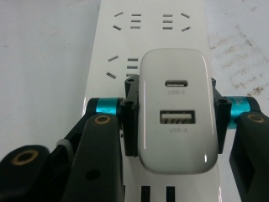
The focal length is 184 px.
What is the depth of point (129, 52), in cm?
13.3
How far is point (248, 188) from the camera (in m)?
0.065
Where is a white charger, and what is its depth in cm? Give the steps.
Location: (179, 111)
Edge pixels: (177, 49), (177, 173)
Size in the image = 173 − 49 = 124 px
True size ≈ 5.8 cm
Distance = focal length × true size ÷ size in the image = 184 × 5.8 ÷ 124 = 8.6 cm
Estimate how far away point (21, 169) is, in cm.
5.1
